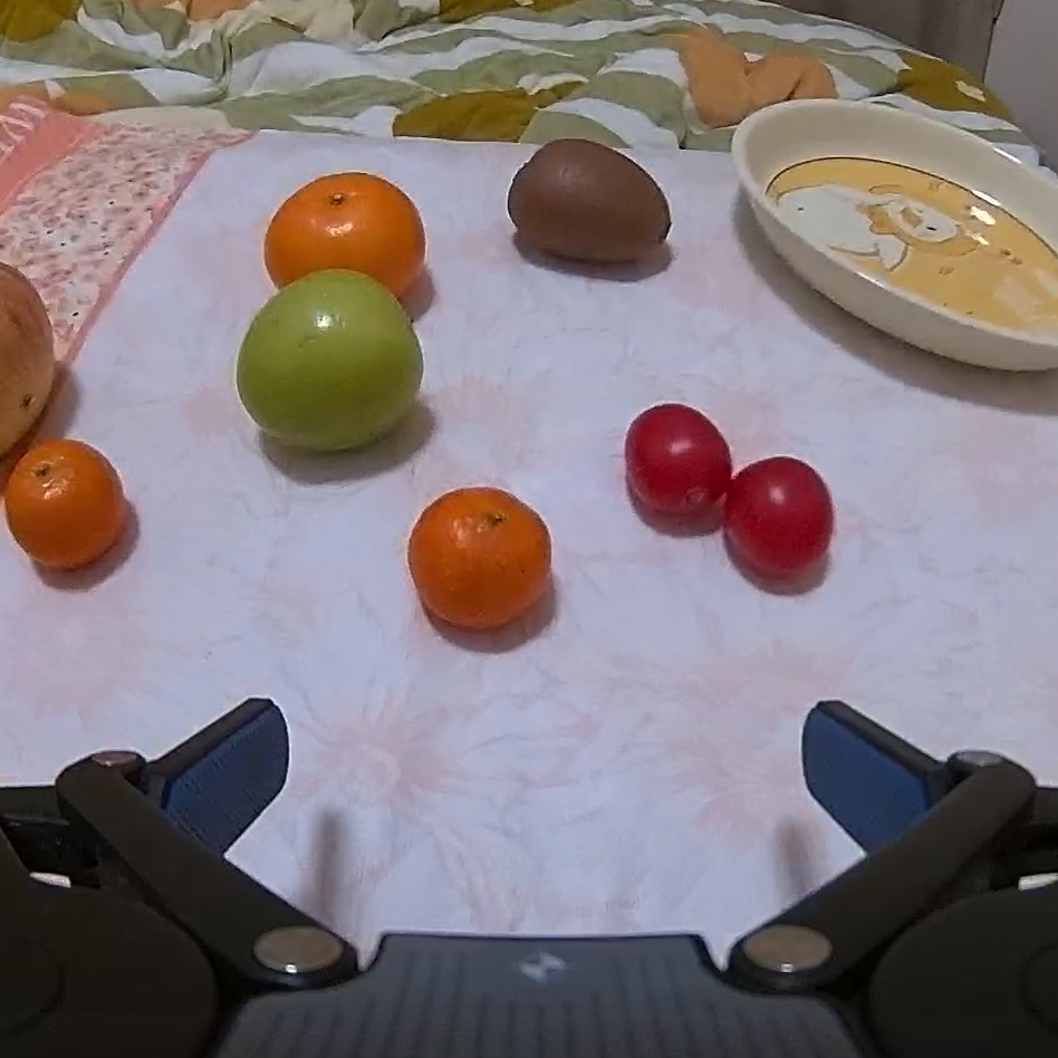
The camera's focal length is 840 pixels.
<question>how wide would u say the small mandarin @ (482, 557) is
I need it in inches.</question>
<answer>1.4</answer>
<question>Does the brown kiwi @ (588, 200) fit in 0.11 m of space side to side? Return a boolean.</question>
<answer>true</answer>
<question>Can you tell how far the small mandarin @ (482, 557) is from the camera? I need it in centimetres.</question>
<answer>20.2</answer>
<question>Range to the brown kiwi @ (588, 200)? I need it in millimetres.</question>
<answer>303</answer>
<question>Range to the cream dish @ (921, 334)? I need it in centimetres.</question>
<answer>27.9</answer>
